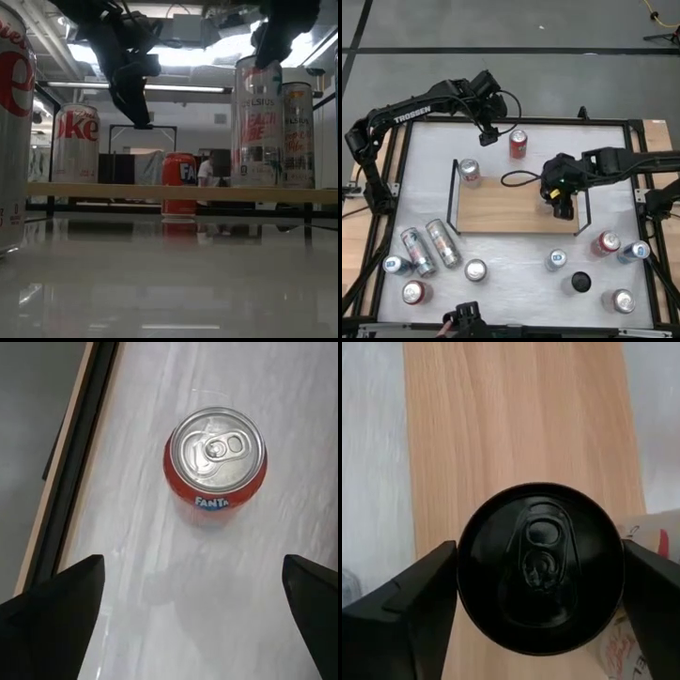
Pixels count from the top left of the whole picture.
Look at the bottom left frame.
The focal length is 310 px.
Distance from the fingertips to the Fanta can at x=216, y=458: 3 inches.
